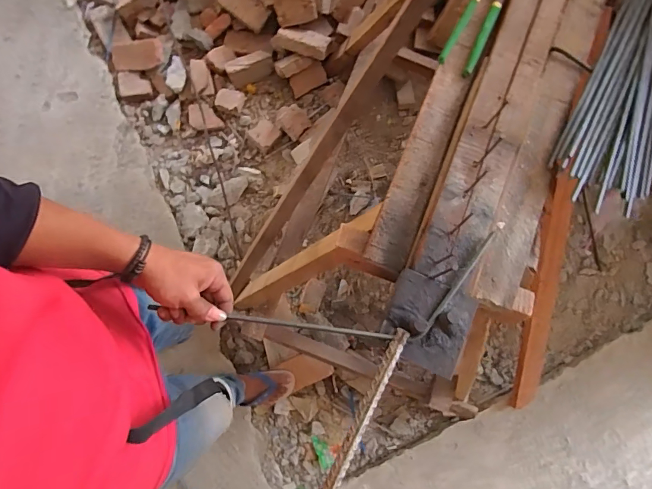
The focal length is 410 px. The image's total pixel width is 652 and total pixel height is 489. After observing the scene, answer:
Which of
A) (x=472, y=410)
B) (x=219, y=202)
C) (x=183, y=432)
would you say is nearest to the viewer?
(x=183, y=432)

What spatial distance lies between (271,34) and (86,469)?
1464 mm

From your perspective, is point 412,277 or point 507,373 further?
point 507,373

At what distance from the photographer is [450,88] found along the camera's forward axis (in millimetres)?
588

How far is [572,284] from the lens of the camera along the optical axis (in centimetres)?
136.4

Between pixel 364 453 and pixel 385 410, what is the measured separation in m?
0.14

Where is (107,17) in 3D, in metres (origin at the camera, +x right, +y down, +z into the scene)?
(-0.768, -0.796, 1.468)

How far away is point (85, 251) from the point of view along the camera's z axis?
0.40 metres

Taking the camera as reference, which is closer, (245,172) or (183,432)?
(183,432)

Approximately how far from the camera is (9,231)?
0.37 m

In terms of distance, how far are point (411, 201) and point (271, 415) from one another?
3.070 feet

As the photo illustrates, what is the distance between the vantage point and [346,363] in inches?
42.34

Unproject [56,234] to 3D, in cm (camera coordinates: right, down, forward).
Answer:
(-25.5, -0.9, 38.9)

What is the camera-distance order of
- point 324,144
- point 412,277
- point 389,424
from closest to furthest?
point 412,277, point 324,144, point 389,424

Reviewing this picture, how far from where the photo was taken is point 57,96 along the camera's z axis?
141.8 cm

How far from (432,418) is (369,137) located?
969mm

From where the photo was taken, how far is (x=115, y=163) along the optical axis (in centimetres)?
137.3

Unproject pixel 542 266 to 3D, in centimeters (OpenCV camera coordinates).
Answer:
(57.6, 5.8, 108.1)

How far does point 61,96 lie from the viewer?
1.42m

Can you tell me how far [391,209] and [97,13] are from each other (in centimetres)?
149.8

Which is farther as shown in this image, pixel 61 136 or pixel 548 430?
pixel 61 136

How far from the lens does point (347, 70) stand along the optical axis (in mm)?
1367

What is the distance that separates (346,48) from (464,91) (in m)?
0.88
